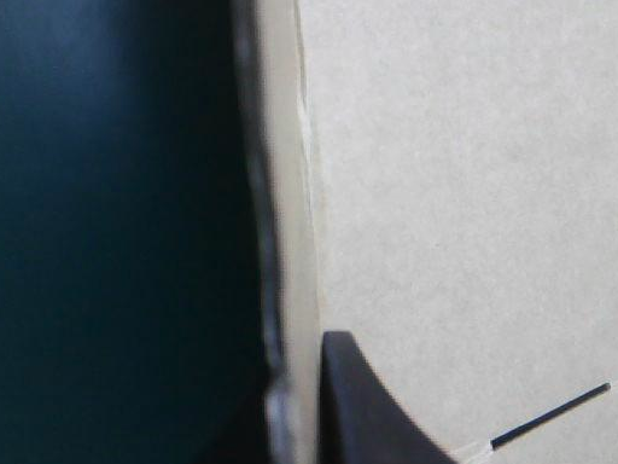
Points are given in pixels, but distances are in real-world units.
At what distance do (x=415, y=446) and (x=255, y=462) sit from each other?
0.067 feet

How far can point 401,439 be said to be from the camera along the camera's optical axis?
79 millimetres

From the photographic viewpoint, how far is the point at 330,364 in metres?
0.101

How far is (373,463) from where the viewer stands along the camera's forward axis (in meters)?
0.073

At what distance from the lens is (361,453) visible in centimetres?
7.6

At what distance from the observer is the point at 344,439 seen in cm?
8.0

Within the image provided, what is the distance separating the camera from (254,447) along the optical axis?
0.078m

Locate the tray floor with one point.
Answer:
(507, 202)

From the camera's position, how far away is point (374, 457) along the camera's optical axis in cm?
7.4

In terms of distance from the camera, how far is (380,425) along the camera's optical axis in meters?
0.082

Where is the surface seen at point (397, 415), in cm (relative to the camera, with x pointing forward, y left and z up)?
(8.6, -1.3, -2.6)

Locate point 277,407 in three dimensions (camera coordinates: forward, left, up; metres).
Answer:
(0.088, 0.005, -0.026)
